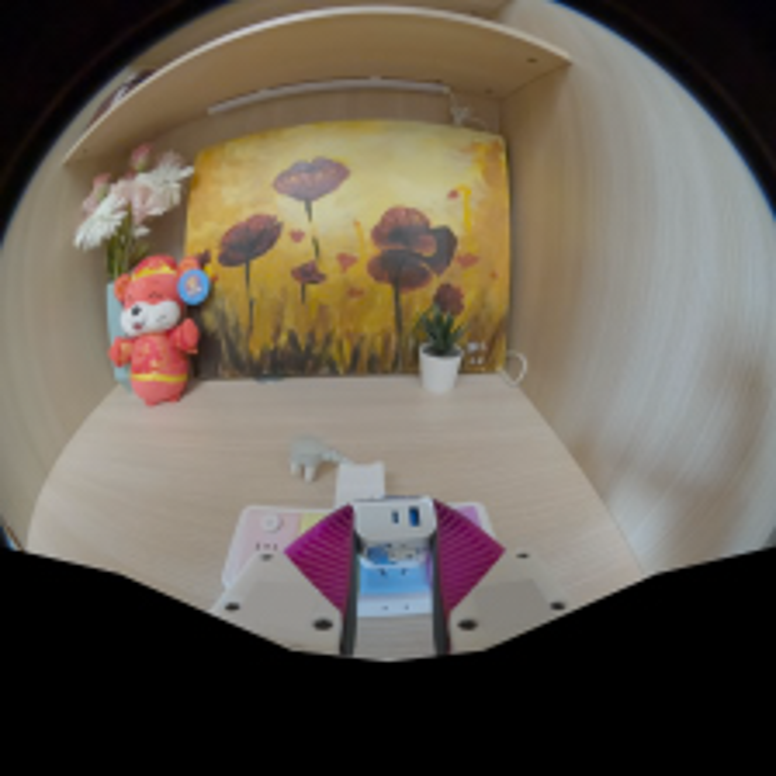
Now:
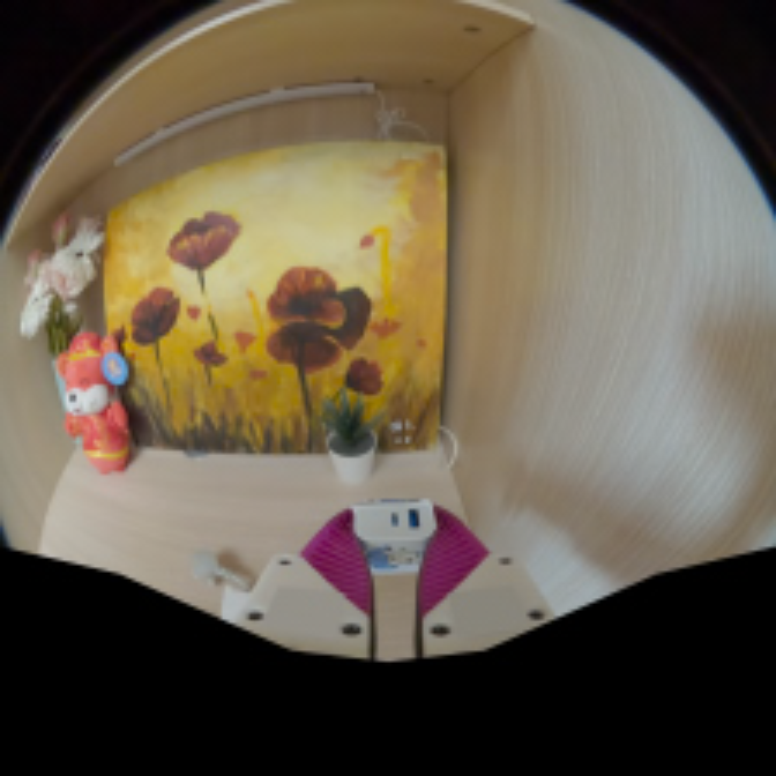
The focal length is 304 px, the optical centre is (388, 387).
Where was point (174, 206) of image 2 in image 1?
[282, 149]
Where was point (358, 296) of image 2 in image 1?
[446, 233]
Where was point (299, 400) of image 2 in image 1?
[391, 317]
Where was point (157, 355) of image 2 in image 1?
[247, 275]
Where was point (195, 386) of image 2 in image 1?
[286, 304]
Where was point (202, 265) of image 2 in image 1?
[310, 197]
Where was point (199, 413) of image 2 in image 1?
[284, 333]
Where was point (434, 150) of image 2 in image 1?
[496, 139]
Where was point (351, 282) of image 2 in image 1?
[441, 222]
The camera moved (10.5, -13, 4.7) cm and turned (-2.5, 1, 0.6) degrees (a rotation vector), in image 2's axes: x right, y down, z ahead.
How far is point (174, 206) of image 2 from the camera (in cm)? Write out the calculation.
Same point in image 1: (282, 149)
Lens distortion: too large to triangulate
Depth: about 25.3 cm
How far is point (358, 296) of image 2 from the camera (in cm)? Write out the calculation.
Same point in image 1: (446, 233)
Lens distortion: too large to triangulate
Depth: about 32.3 cm
